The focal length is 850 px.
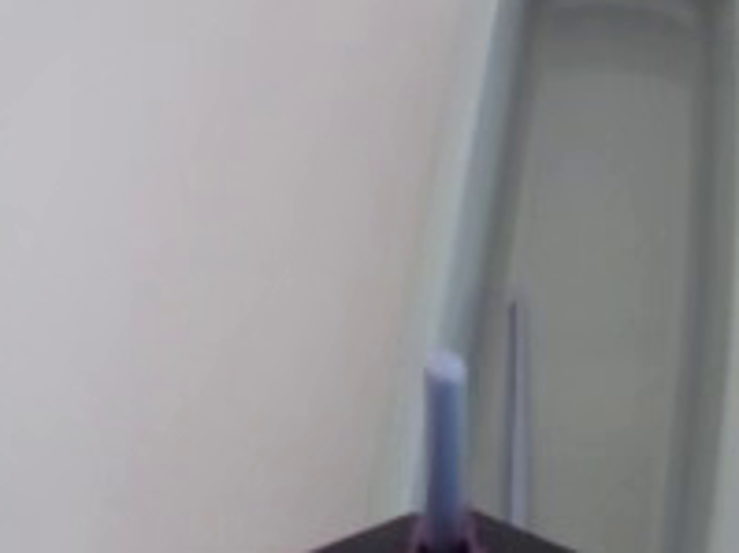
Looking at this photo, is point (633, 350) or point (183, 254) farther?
point (183, 254)

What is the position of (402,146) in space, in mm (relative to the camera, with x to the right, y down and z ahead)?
(12, -46, 300)

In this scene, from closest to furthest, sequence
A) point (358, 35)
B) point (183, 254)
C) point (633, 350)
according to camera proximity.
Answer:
point (633, 350), point (183, 254), point (358, 35)

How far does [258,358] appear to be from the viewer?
0.909 feet

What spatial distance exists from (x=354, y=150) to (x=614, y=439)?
13.8 centimetres

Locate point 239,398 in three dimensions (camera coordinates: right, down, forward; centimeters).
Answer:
(-4.3, 4.0, 27.2)

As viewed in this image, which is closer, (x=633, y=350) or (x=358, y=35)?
(x=633, y=350)

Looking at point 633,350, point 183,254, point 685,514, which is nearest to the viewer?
point 685,514

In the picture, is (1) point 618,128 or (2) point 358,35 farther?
(2) point 358,35

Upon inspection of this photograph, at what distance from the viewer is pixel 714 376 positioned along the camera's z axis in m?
0.20

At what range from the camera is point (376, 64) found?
0.32 metres

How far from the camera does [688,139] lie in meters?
0.28

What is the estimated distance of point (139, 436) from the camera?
0.27 metres

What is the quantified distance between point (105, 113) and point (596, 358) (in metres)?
0.22

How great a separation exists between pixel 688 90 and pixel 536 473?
14.7 centimetres

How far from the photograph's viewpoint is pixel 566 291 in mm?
262

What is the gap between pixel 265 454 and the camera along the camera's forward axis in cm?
26.2

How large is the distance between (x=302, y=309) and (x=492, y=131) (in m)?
0.09

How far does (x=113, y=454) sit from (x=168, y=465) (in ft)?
0.07

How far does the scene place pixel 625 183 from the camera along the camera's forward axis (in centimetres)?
27.3

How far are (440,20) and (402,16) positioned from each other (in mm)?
16

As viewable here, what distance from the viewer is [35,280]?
0.31 meters

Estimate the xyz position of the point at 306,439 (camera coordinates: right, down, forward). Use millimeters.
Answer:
(-20, 51, 262)
